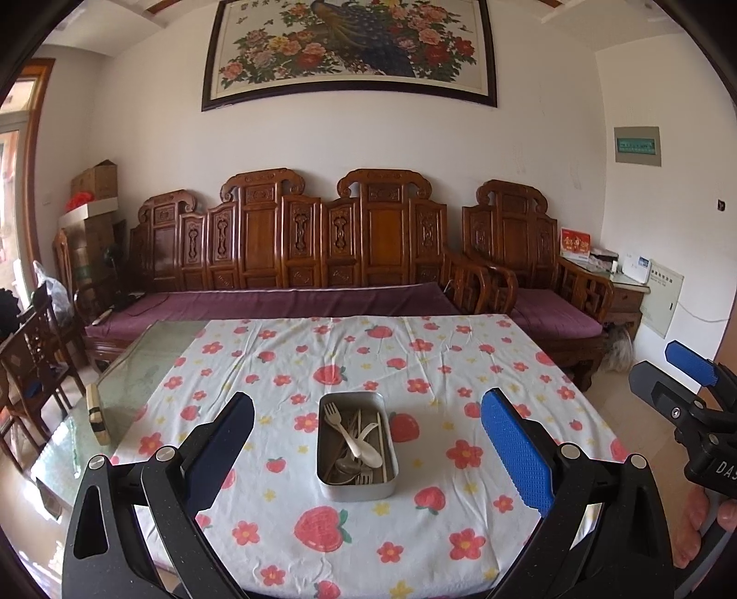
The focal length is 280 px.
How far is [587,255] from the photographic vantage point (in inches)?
59.27

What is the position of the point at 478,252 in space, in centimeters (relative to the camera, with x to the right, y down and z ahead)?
(64.2, -35.5, 153.9)

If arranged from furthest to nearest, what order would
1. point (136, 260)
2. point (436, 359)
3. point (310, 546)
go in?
point (136, 260) > point (436, 359) > point (310, 546)

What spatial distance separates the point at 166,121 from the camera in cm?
117.9

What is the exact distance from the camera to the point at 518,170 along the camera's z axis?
143.3 cm

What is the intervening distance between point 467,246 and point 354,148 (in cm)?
85.4

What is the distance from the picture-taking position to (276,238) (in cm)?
148.6

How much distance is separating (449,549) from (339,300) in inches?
46.06

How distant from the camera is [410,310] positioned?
1257 mm

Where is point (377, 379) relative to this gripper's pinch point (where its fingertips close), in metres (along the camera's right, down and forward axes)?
(0.022, 0.120, 0.524)

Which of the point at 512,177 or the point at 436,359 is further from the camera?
the point at 512,177

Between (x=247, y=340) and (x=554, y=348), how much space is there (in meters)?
1.245

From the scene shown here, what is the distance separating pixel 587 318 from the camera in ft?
3.750

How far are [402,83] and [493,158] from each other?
70.3cm

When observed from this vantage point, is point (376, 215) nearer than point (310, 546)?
No

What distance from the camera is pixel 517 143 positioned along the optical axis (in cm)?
135.8

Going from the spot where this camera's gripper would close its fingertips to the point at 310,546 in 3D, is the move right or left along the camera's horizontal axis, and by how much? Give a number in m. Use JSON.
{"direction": "left", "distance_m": 0.081}

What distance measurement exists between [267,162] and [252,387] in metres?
1.331

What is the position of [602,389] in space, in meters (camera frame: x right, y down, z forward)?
(1.423, 0.461, 1.240)

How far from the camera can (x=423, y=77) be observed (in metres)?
1.187

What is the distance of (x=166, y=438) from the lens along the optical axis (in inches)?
17.00

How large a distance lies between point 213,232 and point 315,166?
2.341ft

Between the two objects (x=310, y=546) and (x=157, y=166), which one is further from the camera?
(x=157, y=166)

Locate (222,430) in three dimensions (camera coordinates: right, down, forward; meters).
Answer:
(-0.050, 0.041, 0.083)

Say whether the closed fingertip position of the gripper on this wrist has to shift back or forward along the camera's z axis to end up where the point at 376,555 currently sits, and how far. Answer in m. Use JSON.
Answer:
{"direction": "forward", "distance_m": 0.153}

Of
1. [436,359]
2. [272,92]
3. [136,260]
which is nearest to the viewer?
[436,359]

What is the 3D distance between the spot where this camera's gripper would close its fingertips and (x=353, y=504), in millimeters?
349
